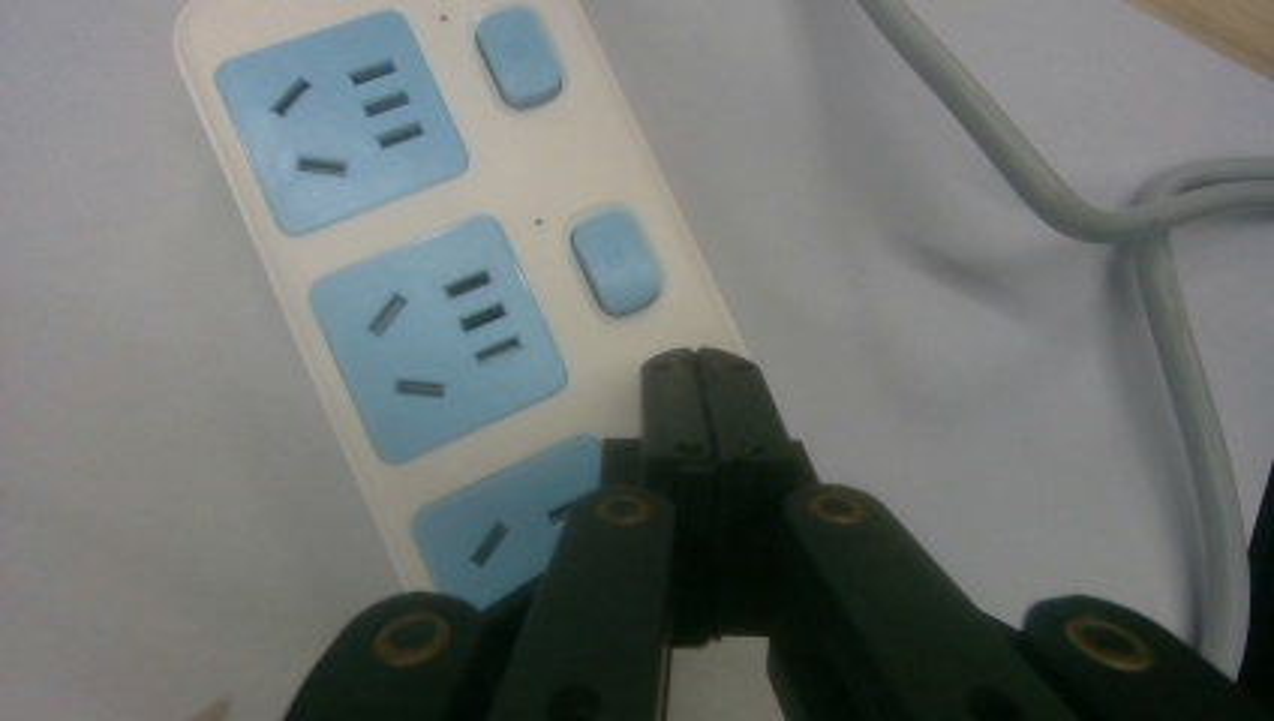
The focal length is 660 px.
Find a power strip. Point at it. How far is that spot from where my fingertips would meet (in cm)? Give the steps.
Where the fingertips would meet: pixel (687, 398), depth ≈ 11.2 cm
Power strip: pixel (476, 244), depth ≈ 11.3 cm
Forward = object depth - fingertip depth = 11.3 - 11.2 = 0.1 cm
Right of the fingertips ≈ -3.7 cm
Down from the fingertips ≈ -2.7 cm
Distance = √(forward² + right² + down²) = √(0.1² + (-3.7)² + (-2.7)²) = 4.6 cm
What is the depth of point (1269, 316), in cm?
16.9
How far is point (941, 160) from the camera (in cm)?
16.2
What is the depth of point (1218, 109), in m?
0.176
